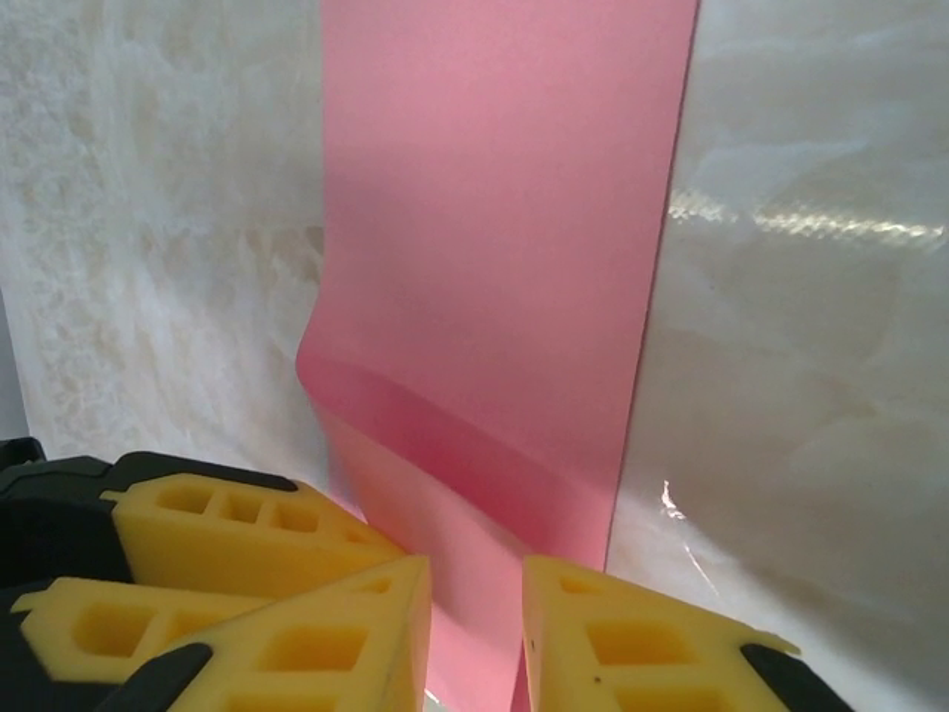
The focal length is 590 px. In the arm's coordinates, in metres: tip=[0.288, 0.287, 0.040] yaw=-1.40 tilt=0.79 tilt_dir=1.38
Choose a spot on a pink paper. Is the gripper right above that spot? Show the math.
Pink paper: pixel (501, 129)
Going straight down, the gripper lands at: (580, 520)
Offset right in the image ≈ -0.017 m
Offset up in the image ≈ 0.075 m
Image right, in the arm's axes = (cos(yaw), sin(yaw)) = (cos(-1.40), sin(-1.40)) = (0.170, -0.985)
Image up, in the arm's axes = (-sin(yaw), cos(yaw)) = (0.985, 0.170)
Move = offset right × image right + offset up × image up = -0.017 × (0.170, -0.985) + 0.075 × (0.985, 0.170) = (0.071, 0.029) m
Target = tip + move = (0.288, 0.287) + (0.071, 0.029) = (0.359, 0.316) m
Distance to move = √(0.071² + 0.029²) = 0.077 m
Lined up (within 0.02 m)? 0.077 ≥ 0.02, so no
